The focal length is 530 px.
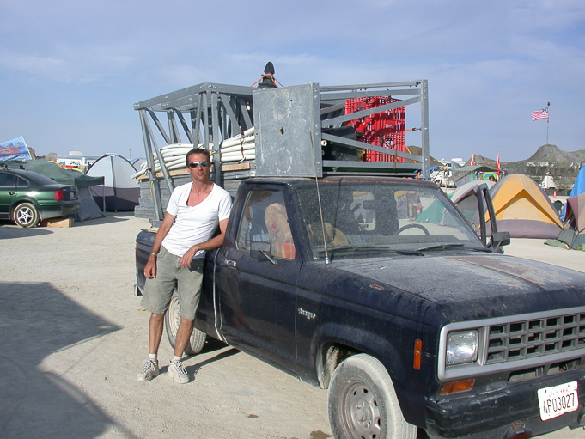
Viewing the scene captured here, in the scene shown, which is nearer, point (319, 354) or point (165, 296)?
point (319, 354)

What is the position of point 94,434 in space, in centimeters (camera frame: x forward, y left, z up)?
(351, 130, -141)

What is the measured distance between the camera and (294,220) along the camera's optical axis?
3.82 meters

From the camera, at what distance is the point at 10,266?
950cm

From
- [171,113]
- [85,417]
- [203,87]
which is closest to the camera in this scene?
[85,417]

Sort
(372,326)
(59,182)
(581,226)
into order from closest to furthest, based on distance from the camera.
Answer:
(372,326), (581,226), (59,182)

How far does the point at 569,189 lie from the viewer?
102 feet

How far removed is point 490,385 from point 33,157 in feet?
120

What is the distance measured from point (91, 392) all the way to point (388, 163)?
317 centimetres

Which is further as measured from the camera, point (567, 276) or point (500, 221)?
point (500, 221)

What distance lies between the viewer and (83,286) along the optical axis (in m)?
8.15

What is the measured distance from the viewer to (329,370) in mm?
3430

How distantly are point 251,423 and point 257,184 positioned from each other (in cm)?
181

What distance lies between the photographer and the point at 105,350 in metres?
5.23

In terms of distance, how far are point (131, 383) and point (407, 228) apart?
260 centimetres

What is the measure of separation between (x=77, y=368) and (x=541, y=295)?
3.82 meters

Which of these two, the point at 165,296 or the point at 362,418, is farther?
the point at 165,296

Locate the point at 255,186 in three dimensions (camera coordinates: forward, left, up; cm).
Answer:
(436, 30, 27)

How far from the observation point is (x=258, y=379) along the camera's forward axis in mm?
4601

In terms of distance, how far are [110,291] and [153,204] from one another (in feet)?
6.04

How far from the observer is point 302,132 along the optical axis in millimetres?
4262

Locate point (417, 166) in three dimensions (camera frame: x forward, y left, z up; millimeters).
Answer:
(5205, -1220, 519)

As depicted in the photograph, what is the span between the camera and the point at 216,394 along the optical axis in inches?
168
